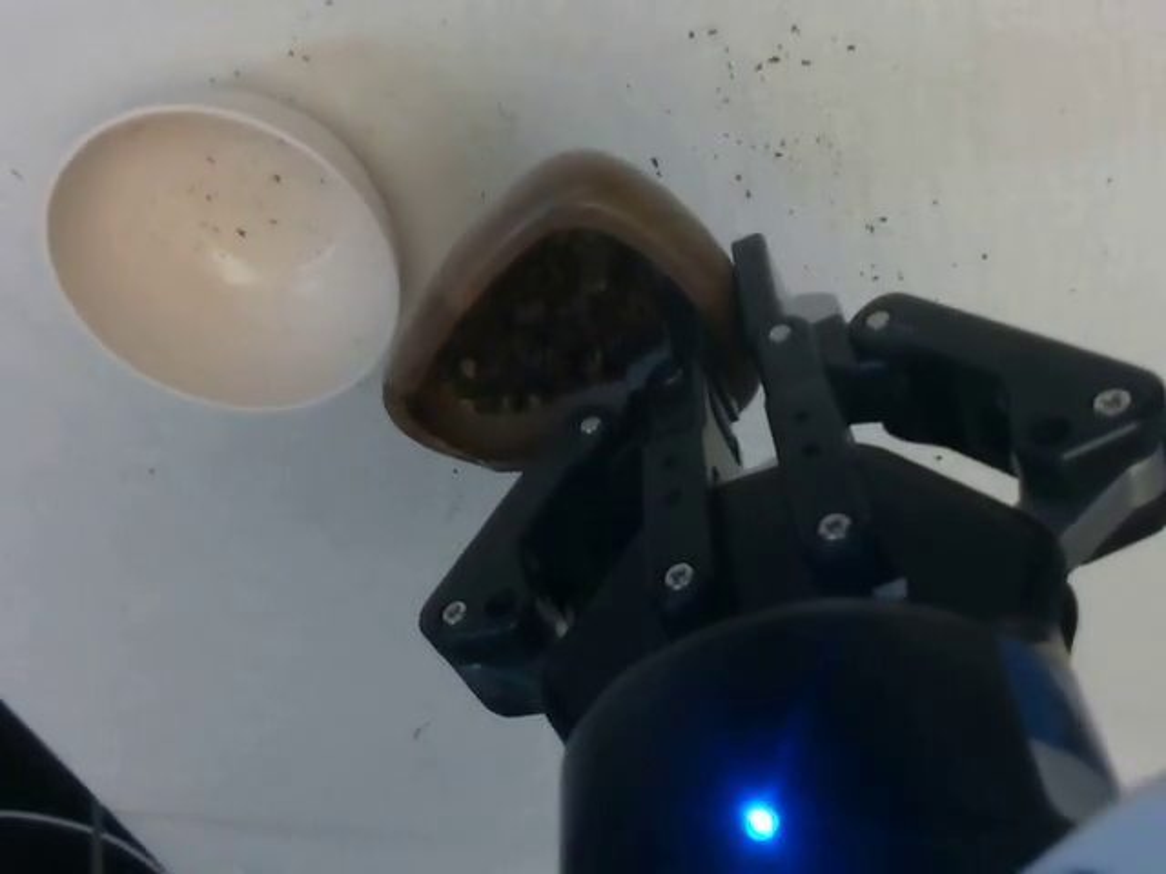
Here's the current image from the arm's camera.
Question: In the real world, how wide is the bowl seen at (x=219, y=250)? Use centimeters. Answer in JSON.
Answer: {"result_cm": 11.9}

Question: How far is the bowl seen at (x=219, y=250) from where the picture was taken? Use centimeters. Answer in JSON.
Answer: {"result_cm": 43.4}

